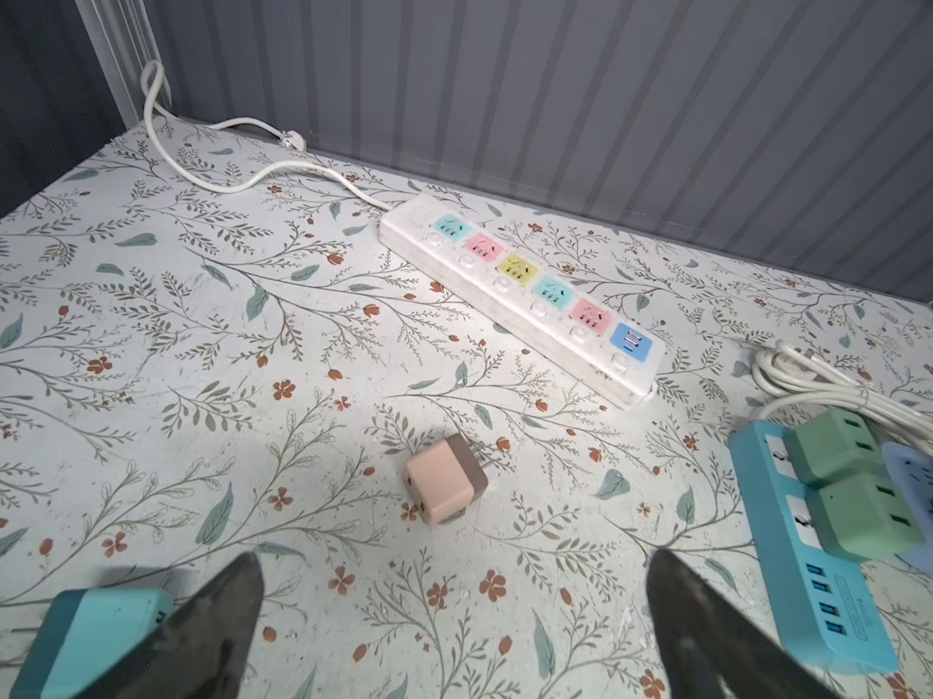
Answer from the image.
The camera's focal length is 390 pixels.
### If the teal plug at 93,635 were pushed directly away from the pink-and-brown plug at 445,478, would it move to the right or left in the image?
Left.

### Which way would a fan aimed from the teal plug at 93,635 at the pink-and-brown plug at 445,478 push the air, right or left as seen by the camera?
Right.

